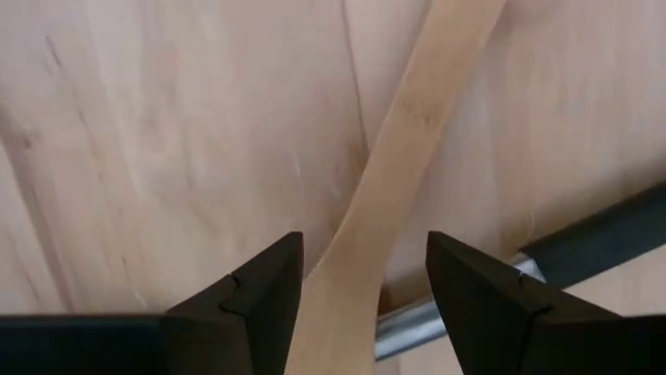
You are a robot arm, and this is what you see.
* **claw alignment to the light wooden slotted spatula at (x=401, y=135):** Right by 0.5 inches, up by 1.3 inches.
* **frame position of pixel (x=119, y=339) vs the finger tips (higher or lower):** Lower.
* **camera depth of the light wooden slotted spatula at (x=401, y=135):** 4.7 inches.
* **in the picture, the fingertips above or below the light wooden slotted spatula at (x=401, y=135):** Below.
